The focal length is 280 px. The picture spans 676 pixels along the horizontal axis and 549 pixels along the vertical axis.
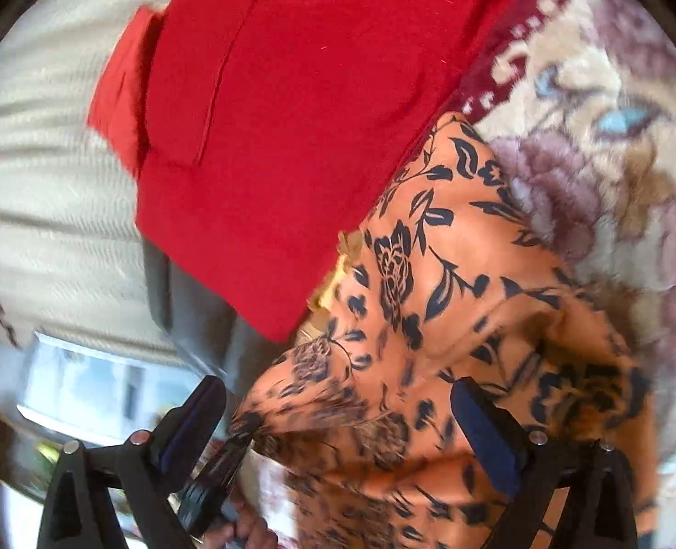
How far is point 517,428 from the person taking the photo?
0.065 m

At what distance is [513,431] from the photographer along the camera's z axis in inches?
2.51

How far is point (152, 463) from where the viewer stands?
52 mm

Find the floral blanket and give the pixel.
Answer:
(605, 134)

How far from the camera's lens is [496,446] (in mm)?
64

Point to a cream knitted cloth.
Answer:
(47,202)
